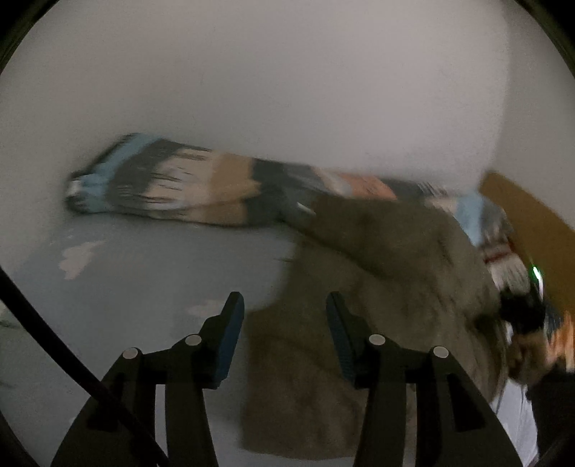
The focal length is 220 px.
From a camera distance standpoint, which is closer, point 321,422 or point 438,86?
point 321,422

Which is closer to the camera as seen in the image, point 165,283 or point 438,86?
point 165,283

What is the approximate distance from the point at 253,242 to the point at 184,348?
477 mm

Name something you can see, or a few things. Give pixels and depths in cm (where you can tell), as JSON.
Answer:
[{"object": "pale blue bed sheet", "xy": [151, 273], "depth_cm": 38.4}, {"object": "large olive-green jacket", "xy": [377, 287]}, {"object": "rolled patchwork quilt", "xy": [201, 187], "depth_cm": 54.5}, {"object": "white wall", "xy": [288, 90], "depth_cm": 77.7}, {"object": "wooden headboard", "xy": [532, 223]}]

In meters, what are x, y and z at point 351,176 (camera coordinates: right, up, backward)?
(0.241, 0.237, -0.781)

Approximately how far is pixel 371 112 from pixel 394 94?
0.514 ft

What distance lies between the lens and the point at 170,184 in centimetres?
53.0

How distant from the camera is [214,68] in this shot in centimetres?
70.1

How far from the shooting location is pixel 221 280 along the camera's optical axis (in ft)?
1.368

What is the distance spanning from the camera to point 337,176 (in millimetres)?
739

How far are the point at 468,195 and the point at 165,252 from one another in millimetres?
1011

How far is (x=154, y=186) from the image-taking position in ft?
1.678

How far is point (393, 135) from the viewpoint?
2.861 feet

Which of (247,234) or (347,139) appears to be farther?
(347,139)

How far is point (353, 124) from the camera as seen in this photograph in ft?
2.804

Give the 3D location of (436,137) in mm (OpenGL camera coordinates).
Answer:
(759, 525, -850)

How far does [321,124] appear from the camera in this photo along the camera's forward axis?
862 mm

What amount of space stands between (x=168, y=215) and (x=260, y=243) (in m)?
0.259
